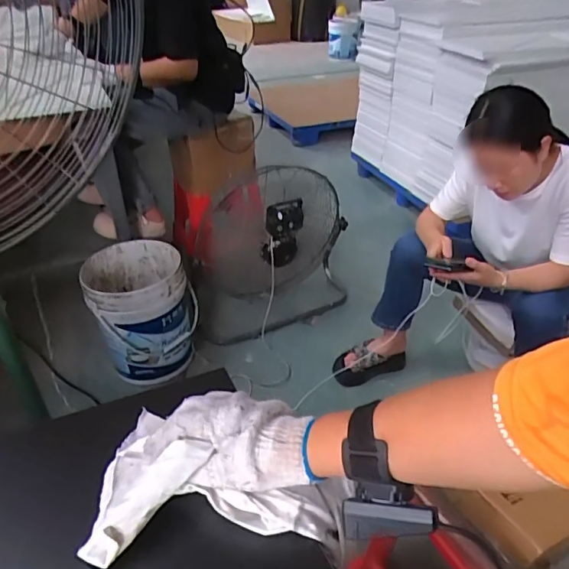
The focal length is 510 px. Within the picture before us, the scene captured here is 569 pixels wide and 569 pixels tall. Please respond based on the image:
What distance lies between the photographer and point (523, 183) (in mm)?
1241

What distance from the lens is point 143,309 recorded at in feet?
5.113

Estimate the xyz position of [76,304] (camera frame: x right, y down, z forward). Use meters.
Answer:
(-0.826, 0.077, 2.020)

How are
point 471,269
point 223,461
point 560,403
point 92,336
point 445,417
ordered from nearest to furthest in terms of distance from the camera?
point 560,403 → point 445,417 → point 223,461 → point 471,269 → point 92,336

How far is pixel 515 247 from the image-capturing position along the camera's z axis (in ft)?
4.566

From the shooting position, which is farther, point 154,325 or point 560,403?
point 154,325

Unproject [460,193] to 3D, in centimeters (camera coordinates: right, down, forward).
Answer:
(50.0, -26.0, 145.2)

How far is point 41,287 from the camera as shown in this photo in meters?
1.882

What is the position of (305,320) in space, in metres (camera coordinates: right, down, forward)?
(0.086, 0.146, 2.090)

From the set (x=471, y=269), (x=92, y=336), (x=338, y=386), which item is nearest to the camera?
(x=471, y=269)

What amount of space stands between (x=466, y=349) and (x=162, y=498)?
1574 millimetres

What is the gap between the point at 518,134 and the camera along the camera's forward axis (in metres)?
1.168

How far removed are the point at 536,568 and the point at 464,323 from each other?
1146 mm

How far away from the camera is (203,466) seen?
417 mm

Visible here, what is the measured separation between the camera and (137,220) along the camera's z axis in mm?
2078

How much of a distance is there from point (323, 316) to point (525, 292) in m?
0.980

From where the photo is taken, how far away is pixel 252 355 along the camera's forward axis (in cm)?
188.8

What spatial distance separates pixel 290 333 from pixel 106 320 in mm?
706

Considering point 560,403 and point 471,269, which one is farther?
point 471,269

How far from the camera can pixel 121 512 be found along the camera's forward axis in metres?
0.385

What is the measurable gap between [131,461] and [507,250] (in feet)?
4.102

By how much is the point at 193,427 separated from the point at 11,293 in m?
1.642

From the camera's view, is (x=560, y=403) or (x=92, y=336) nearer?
(x=560, y=403)
